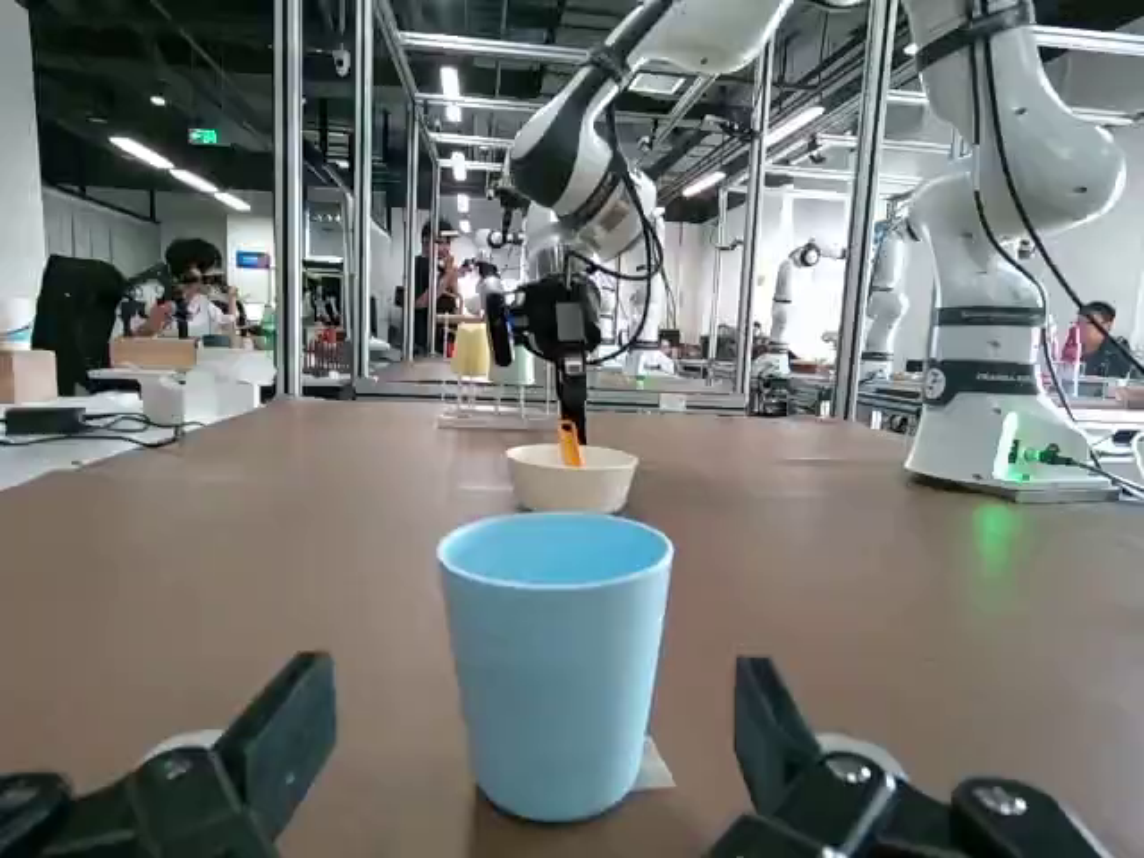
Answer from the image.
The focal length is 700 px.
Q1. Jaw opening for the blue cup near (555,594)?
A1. 2.5 in

